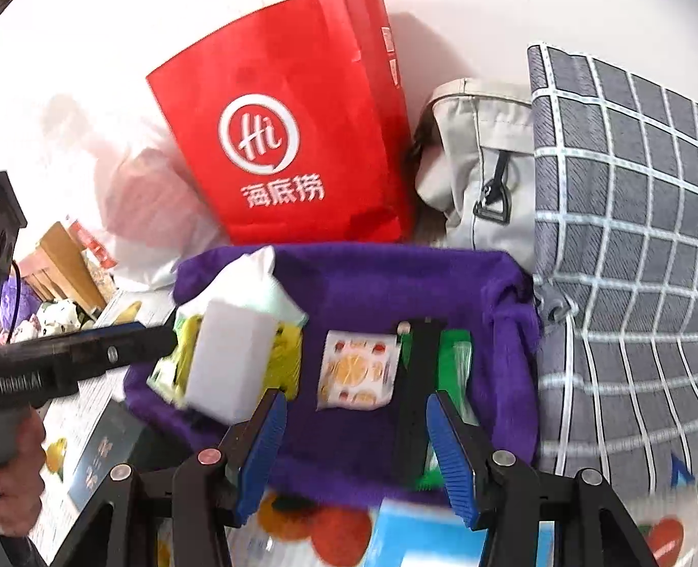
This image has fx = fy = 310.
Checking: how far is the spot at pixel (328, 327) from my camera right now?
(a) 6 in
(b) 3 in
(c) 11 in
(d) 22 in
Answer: (c) 11 in
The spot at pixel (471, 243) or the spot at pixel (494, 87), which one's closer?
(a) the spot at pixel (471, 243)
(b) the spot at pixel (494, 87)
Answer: (b) the spot at pixel (494, 87)
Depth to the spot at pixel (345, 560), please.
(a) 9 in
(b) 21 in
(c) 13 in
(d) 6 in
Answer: (d) 6 in
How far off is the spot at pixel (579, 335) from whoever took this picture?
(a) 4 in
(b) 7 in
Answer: (b) 7 in
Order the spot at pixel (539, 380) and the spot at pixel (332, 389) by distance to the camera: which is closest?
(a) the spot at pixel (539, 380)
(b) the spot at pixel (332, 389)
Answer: (a) the spot at pixel (539, 380)
